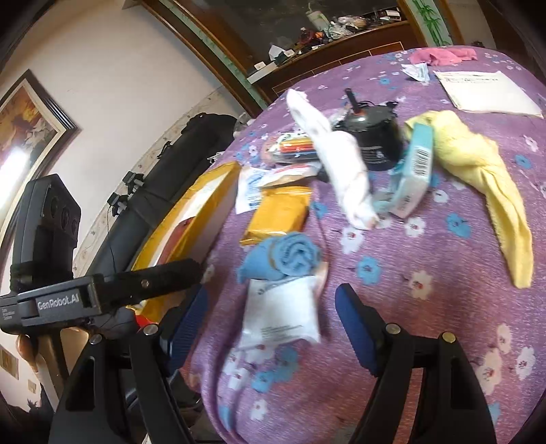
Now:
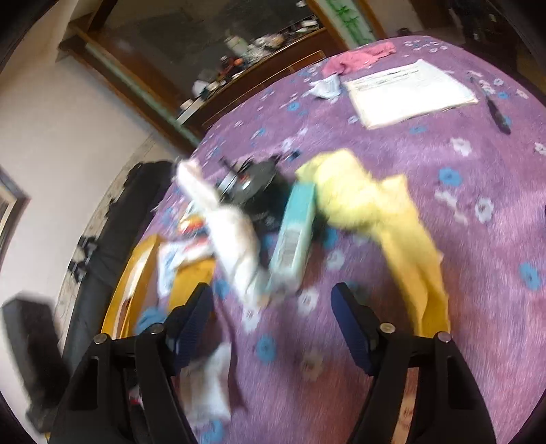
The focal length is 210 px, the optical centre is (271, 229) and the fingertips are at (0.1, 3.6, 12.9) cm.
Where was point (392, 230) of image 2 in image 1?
[495, 175]
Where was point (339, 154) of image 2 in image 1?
[449, 112]
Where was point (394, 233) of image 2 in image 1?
[497, 177]
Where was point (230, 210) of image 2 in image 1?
[348, 134]
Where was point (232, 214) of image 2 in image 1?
[350, 138]
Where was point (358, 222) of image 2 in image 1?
[467, 163]
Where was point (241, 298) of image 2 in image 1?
[349, 216]
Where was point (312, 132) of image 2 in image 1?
[410, 101]
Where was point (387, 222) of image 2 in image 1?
[489, 167]
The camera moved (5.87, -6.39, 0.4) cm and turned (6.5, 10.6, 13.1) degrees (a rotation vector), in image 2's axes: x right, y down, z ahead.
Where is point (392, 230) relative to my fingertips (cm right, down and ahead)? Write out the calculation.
In image 1: (495, 175)
Lens distortion: too large to triangulate
Depth ≈ 11.1 cm
Right of the camera ≈ 7.2 cm
Down from the camera ≈ 0.0 cm
Offset = (right, down, depth) - fingertips = (7.2, 0.0, 11.1) - (0.1, 3.6, 12.9) = (7.1, -3.6, -1.8) cm
Between the fingers? no
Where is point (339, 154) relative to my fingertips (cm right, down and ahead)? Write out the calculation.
In image 1: (449, 112)
Lens distortion: too large to triangulate
Depth ≈ 15.0 cm
Right of the camera ≈ 5.3 cm
Down from the camera ≈ -5.8 cm
Offset = (right, down, depth) - fingertips = (5.3, -5.8, 15.0) - (0.1, 3.6, 12.9) = (5.2, -9.4, 2.1) cm
Between the fingers? no
